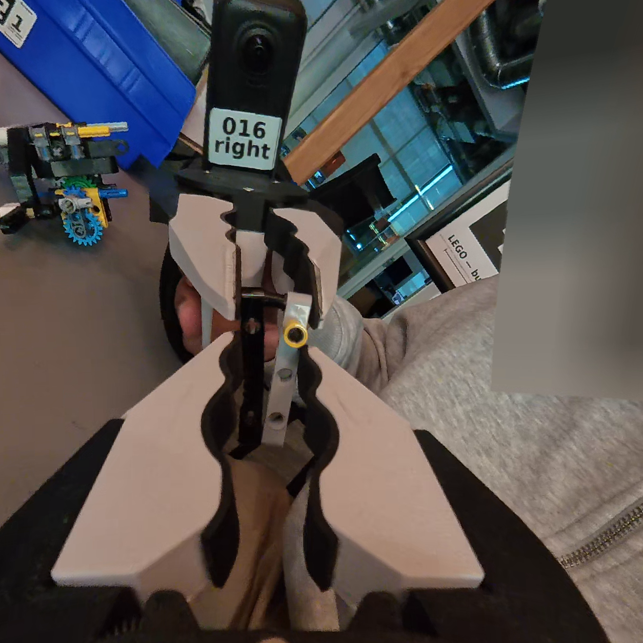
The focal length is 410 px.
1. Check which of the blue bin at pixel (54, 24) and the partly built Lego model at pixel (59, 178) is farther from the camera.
blue bin
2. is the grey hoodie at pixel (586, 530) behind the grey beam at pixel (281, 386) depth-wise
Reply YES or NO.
YES.
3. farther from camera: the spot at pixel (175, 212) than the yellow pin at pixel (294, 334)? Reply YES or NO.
YES.
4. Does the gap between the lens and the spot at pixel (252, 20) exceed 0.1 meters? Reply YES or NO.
YES.
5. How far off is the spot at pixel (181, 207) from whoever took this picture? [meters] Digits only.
0.179
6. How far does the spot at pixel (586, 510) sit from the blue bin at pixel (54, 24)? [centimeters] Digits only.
49.5
